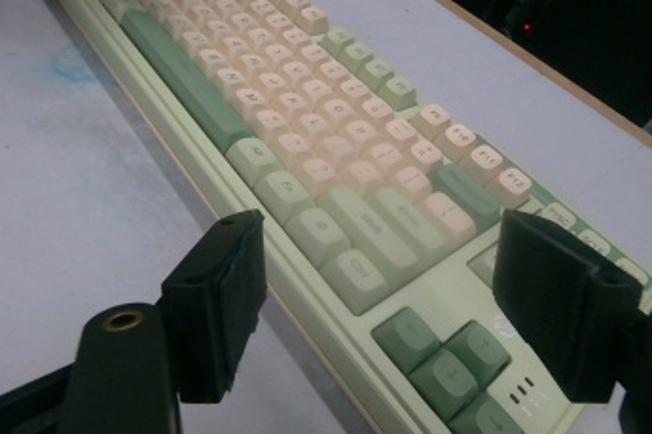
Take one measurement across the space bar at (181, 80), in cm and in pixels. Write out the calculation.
True span ≈ 1.6 cm
Edge pixels: (171, 89), (196, 69)
Span in pixels = √((196 − 171)² + (89 − 69)²) = 32 px
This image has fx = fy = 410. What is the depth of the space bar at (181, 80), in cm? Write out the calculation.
Depth = focal length × true span ÷ span in pixels = 410 × 1.6 ÷ 32 = 20.5 cm
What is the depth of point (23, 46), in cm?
22.5
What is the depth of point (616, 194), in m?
0.308
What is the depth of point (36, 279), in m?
0.145
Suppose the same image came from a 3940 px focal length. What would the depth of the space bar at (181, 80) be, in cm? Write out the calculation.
Depth = focal length × true span ÷ span in pixels = 3940 × 1.6 ÷ 32 = 197.0 cm
